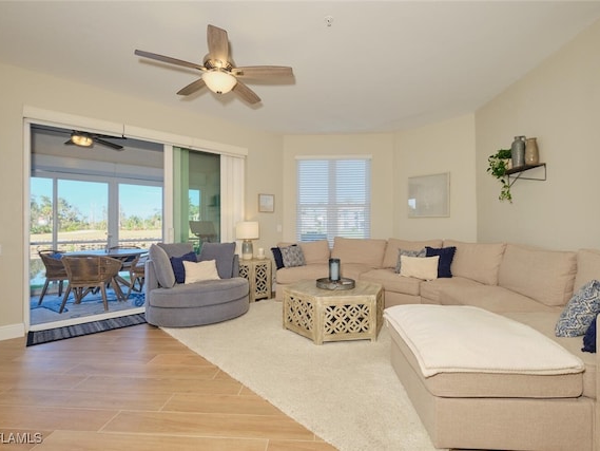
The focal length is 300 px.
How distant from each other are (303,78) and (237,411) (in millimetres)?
3219

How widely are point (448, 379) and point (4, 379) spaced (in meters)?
3.12

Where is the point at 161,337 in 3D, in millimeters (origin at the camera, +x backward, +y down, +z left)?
(-3234, 1179, 1453)

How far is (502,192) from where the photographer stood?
12.4ft

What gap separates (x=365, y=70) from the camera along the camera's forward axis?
320 centimetres

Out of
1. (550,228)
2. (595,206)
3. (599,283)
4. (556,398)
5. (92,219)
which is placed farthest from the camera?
(92,219)

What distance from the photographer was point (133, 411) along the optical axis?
1.92 meters

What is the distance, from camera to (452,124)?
4757 millimetres

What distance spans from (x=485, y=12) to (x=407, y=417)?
2.94 metres

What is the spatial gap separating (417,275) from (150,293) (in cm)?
329

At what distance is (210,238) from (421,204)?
3.56 meters

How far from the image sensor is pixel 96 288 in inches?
213

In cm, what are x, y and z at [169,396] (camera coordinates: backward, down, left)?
(-209, 116, 89)

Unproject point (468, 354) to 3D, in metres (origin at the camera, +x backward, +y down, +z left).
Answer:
(-1.51, 0.65, -0.85)

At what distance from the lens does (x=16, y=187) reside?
10.8 ft

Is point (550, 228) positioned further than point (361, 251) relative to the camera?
No

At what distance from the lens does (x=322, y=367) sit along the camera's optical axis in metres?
2.46

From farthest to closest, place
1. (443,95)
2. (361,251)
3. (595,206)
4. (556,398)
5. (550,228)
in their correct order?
(361,251) → (443,95) → (550,228) → (595,206) → (556,398)

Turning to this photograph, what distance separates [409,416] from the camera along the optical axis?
1787mm

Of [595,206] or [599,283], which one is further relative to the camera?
[595,206]

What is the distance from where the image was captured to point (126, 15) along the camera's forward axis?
2414 millimetres

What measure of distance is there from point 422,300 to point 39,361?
12.8ft

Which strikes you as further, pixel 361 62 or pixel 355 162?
pixel 355 162
